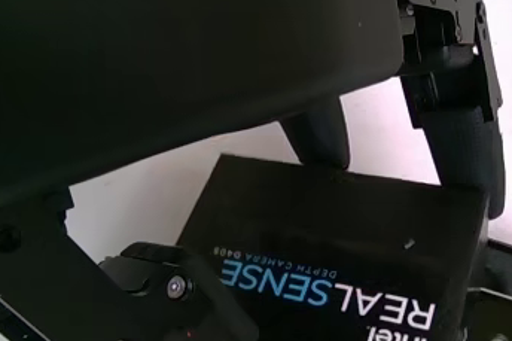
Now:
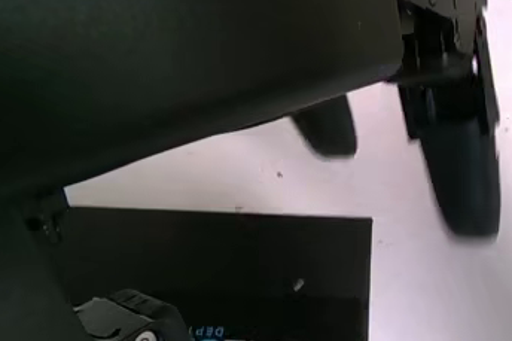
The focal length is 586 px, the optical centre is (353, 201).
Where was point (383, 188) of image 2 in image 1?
out of view
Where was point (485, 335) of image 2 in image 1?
out of view
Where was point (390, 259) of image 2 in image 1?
out of view
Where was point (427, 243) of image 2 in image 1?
out of view
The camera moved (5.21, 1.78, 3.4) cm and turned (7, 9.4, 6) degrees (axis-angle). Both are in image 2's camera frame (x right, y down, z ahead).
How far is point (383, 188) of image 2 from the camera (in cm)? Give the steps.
Match in image 1: out of view, so can't triangulate
Depth by eye ≈ 26.3 cm
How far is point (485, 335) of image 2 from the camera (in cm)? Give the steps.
Match in image 1: out of view, so can't triangulate
Depth by eye ≈ 24.4 cm
